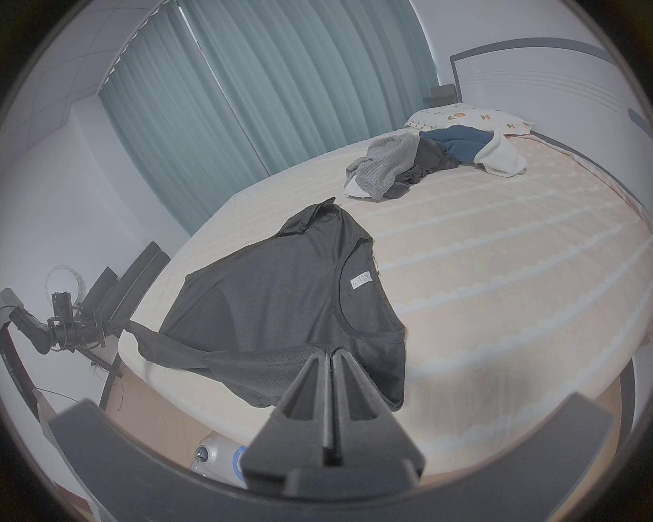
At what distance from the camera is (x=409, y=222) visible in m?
0.309

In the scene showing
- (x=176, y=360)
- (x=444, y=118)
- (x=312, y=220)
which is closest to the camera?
(x=176, y=360)

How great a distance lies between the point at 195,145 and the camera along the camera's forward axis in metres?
1.366

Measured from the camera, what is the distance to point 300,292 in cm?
28.9

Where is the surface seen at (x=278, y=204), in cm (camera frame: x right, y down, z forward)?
(-18.8, -22.7, 67.1)

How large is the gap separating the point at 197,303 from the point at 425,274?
509 millimetres

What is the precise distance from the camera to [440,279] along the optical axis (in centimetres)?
21.0

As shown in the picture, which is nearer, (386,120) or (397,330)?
(397,330)

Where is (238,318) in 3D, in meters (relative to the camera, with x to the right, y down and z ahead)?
(-0.161, 0.105, 0.297)

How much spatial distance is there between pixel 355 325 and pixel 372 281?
6.9 cm

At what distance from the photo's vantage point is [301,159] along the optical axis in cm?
146.4

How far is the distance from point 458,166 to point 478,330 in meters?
0.473

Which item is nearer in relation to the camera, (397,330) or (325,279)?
(397,330)

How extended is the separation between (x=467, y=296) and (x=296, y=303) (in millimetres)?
241

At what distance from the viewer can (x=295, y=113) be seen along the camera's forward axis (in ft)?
3.908

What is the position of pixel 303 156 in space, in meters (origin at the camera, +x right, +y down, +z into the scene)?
(-0.200, -0.946, 1.444)

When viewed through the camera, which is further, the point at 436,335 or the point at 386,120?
the point at 386,120

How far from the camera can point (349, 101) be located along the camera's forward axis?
109.8 centimetres

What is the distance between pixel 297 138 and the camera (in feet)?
4.393

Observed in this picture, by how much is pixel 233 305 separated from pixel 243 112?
1739mm

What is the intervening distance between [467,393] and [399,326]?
0.333ft

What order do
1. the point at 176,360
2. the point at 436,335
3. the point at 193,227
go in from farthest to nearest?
the point at 193,227 → the point at 176,360 → the point at 436,335

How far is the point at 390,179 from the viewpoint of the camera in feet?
1.179
